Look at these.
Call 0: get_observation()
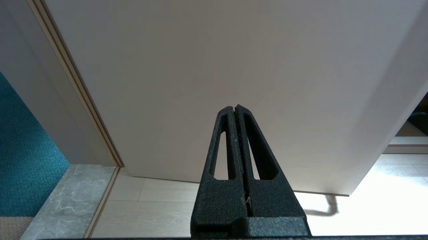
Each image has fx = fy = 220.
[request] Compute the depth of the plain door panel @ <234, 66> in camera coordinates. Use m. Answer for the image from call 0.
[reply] 0.555 metres
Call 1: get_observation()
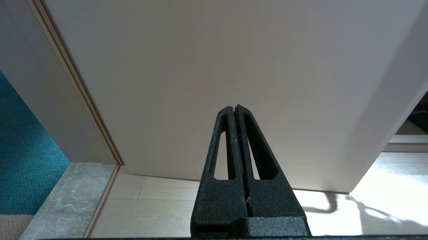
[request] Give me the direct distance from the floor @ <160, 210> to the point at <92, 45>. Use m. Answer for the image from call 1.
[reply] 0.617 metres
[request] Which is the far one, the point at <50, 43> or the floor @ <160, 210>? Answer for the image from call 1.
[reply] the floor @ <160, 210>
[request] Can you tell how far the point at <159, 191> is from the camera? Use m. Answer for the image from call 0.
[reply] 0.901 metres
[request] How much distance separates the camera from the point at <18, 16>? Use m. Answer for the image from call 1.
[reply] 0.548 metres
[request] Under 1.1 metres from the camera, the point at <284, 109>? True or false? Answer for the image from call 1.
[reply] true
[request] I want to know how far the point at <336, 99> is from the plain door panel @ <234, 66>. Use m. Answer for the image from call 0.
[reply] 0.294 metres
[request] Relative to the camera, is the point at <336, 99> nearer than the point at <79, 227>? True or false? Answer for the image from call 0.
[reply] true
